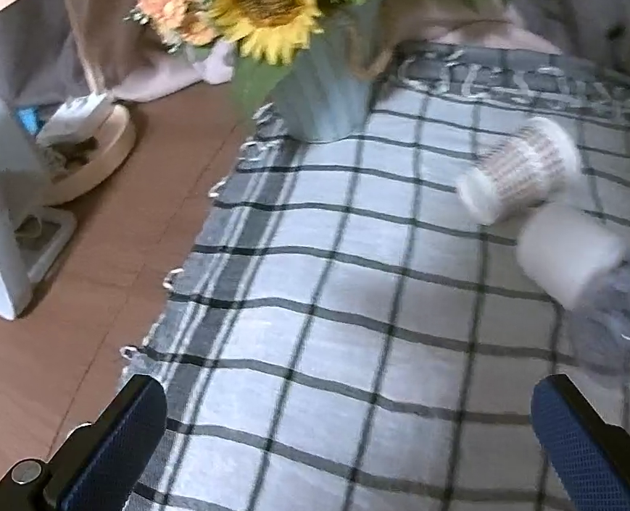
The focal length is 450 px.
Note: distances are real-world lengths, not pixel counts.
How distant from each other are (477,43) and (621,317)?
1.299 ft

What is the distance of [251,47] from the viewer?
310 mm

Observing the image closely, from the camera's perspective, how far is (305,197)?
42.0cm

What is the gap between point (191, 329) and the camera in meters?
0.345

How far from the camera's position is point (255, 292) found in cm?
35.7

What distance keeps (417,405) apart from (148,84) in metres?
0.593

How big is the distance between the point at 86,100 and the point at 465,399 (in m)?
0.578

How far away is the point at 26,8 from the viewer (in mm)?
546

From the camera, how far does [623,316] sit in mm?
221

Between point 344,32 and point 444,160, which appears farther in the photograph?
point 444,160

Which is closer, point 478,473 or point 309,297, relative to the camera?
point 478,473

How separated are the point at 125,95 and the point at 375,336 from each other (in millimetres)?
552

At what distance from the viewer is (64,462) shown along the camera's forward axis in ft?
0.232

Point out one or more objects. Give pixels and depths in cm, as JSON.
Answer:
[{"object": "wooden table", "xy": [63, 331], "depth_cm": 37.2}, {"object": "round tray", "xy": [92, 151], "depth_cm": 49.8}, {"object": "white cup", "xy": [568, 253], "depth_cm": 26.8}, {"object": "patterned cup", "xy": [520, 180], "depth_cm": 33.0}]

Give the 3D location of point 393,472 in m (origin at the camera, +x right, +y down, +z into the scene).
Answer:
(0.047, 0.138, 0.255)

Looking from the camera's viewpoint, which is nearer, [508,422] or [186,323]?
[508,422]

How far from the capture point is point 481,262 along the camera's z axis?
344mm

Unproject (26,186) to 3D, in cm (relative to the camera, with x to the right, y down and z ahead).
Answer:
(-28.6, -6.7, 36.9)
